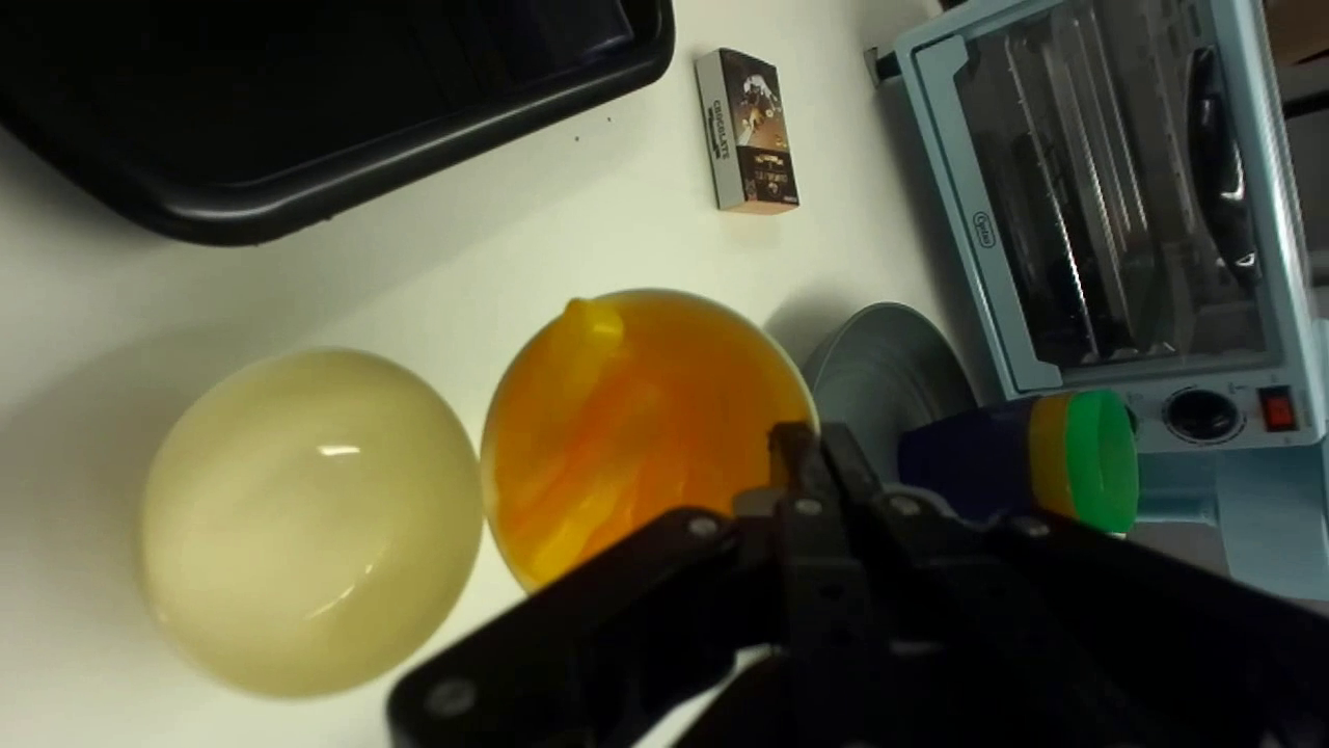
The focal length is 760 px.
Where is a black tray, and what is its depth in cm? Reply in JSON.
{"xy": [237, 117], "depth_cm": 21.0}
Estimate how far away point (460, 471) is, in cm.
22.0
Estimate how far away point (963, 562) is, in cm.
10.6
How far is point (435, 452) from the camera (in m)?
0.216
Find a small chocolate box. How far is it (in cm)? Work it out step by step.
Position in the image: (735, 79)
Opposite edges: (733, 50), (760, 213)
Size in pixels = √((760 - 733)² + (213 - 50)²) = 165 px
Physical size ≈ 8.1 cm
Depth = focal length × physical size / size in pixels = 760 × 8.1 / 165 = 37.3 cm
